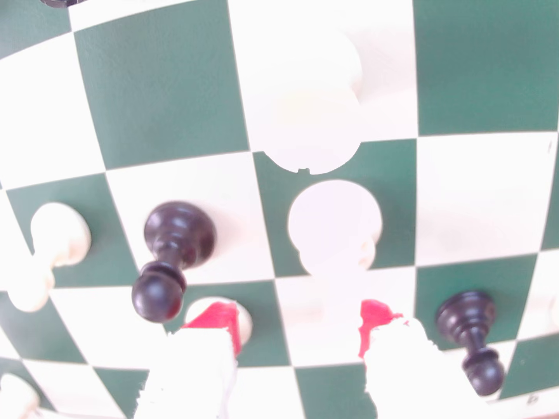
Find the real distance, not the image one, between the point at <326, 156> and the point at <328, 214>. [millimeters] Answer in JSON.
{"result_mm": 39}

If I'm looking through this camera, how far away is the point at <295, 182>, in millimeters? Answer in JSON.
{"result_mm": 108}

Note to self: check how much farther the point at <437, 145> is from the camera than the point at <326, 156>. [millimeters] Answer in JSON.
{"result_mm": 30}

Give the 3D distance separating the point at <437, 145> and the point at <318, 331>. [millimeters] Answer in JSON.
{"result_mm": 63}

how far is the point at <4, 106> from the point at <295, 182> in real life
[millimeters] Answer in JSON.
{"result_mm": 79}

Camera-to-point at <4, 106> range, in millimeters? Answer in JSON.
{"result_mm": 100}

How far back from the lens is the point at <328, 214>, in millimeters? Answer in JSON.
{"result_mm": 109}

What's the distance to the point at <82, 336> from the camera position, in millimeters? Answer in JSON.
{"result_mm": 142}

